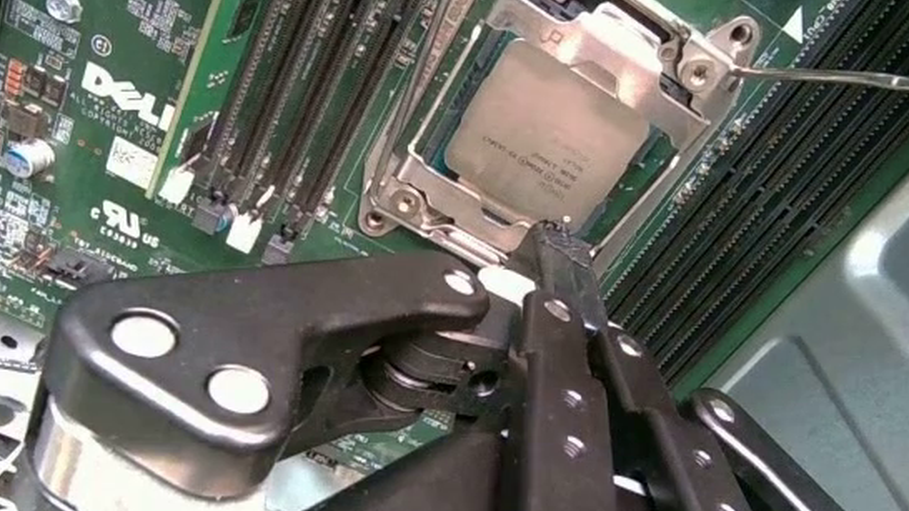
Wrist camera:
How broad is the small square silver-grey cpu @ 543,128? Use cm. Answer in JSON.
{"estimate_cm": 4.4}
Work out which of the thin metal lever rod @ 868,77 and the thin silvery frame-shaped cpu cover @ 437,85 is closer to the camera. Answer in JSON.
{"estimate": "thin metal lever rod"}
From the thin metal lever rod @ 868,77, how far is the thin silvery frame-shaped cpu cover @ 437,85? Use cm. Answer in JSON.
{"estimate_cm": 10.0}
